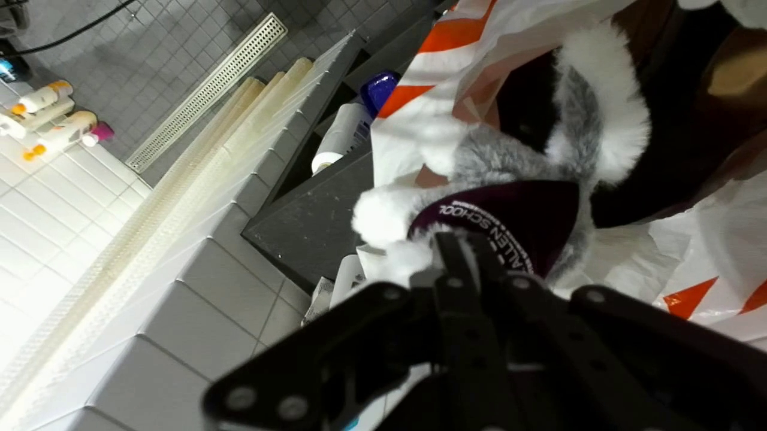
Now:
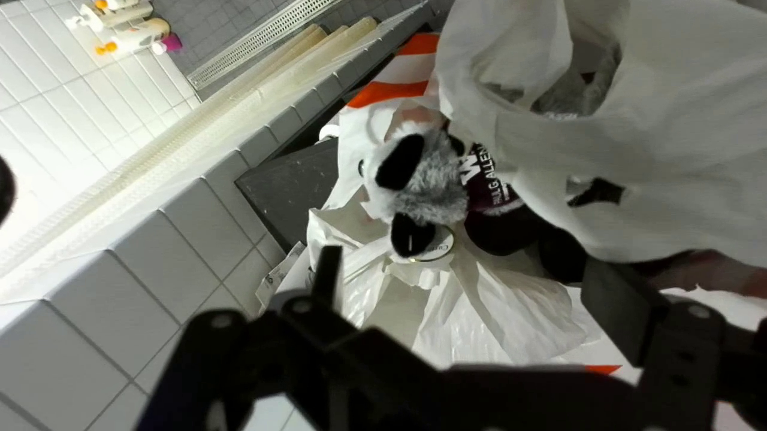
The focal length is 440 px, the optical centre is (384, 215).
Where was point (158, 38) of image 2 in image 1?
[87, 130]
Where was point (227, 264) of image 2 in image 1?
[257, 319]
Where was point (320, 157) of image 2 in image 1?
[332, 181]
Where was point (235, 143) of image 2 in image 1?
[228, 198]
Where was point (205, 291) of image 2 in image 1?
[245, 352]
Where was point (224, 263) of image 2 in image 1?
[254, 319]
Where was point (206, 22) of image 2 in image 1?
[135, 102]
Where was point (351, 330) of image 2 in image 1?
on the gripper
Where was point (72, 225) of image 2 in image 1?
[71, 330]
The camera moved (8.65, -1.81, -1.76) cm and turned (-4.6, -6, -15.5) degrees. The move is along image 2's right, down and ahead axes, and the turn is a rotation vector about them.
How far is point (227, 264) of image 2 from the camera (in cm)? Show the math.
Same point in image 1: (257, 319)
Lens distortion: small
Without the rotation = (257, 319) rotated by (4.6, 6, 15.5) degrees = (289, 250)
Shift in x = 289 − 227 = 62 px
Pixels from centre = 289 − 384 = -95 px
Depth = (focal length × move right − pixels from centre × move ahead) ÷ shift = (440 × 8.65 − (-95) × (-1.76)) ÷ 62 = (3806 − 167.2) ÷ 62 = 3638.8 ÷ 62 = 58.7 cm
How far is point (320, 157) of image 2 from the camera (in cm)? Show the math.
Same point in image 1: (332, 181)
Lens distortion: small
Without the rotation = (332, 181) rotated by (4.6, 6, 15.5) degrees = (393, 139)
Shift in x = 393 − 320 = 73 px
Pixels from centre = 393 − 384 = 9 px
Depth = (focal length × move right − pixels from centre × move ahead) ÷ shift = (440 × 8.65 − 9 × (-1.76)) ÷ 73 = (3806 − (-15.84)) ÷ 73 = 3821.84 ÷ 73 = 52.4 cm
